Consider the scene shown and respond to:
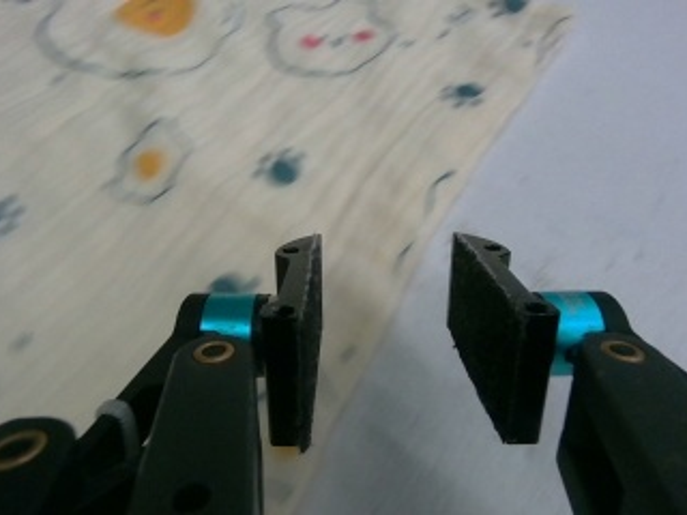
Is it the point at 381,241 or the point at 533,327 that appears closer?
the point at 533,327

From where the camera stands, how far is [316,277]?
0.305ft

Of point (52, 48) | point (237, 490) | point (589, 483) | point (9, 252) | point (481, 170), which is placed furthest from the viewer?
point (52, 48)

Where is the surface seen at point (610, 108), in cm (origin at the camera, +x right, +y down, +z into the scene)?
(10.2, -5.7, 17.7)

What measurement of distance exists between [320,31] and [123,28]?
0.268ft

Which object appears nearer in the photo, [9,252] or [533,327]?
[533,327]

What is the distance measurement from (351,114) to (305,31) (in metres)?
0.05

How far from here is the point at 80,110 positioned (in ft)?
0.55

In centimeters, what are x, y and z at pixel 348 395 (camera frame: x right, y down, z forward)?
(0.1, 3.5, 11.9)

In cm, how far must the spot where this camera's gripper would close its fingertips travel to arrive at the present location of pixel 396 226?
3.8

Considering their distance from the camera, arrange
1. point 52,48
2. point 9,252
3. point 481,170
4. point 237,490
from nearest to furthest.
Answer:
1. point 237,490
2. point 9,252
3. point 481,170
4. point 52,48

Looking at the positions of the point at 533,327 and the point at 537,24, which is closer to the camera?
the point at 533,327

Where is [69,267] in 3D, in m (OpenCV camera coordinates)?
(-0.079, 0.003, 0.134)

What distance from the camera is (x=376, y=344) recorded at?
0.413ft

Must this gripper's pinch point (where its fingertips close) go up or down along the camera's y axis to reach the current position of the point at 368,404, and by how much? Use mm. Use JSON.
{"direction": "down", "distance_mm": 31}

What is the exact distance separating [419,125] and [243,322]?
0.12m

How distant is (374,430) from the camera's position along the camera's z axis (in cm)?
11.5

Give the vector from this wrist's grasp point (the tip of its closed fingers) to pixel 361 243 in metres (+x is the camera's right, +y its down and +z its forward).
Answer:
(-0.002, -0.011, 0.030)

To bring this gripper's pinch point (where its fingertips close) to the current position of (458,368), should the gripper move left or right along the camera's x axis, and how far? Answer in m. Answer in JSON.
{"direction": "right", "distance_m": 0.023}

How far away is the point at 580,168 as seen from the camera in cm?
16.1

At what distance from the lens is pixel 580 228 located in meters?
0.15

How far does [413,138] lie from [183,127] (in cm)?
8.1

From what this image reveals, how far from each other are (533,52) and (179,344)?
0.19 meters

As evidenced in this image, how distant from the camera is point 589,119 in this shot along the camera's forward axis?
174mm

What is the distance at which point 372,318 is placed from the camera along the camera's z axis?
0.425 feet

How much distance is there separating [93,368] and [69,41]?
0.462ft

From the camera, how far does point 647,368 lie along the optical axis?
63mm
